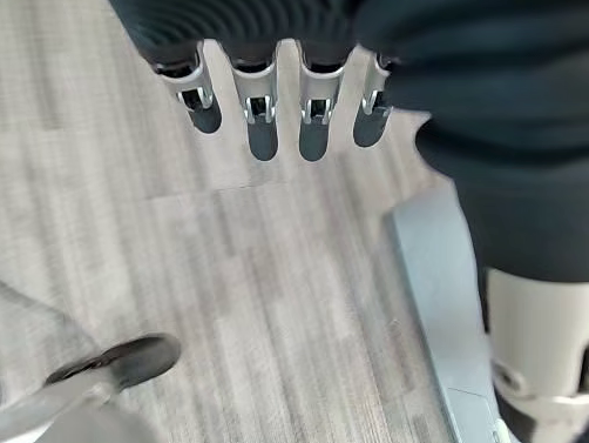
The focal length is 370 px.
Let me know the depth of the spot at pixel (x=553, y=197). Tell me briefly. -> Close to 64 mm.
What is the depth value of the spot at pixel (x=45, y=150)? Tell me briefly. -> Approximately 621 mm.
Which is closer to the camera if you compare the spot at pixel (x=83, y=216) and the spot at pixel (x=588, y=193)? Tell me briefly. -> It looks like the spot at pixel (x=588, y=193) is nearer.
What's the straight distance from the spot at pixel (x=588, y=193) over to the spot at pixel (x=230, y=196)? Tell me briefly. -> Estimated: 673 mm.
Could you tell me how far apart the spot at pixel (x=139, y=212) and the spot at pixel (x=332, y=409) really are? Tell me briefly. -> About 518 mm.
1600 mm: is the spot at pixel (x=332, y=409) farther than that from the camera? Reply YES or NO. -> NO
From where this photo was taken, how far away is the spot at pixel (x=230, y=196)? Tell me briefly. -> Depth: 710 mm.
